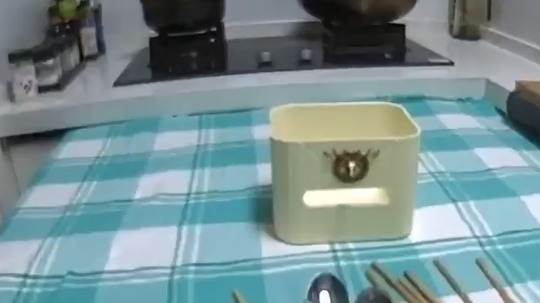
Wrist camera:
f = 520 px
**Question:** Verify: width of the cream rounded-square ribbed plastic holder > 6 cm? Reply YES or NO.
**Answer:** YES

**Question:** Kindly provide the distance between the metal spoon located at (x=326, y=300) and the cream rounded-square ribbed plastic holder located at (x=345, y=161). Answer in a sentence.
**Answer:** Between the metal spoon located at (x=326, y=300) and the cream rounded-square ribbed plastic holder located at (x=345, y=161), the distance is 15.1 cm.

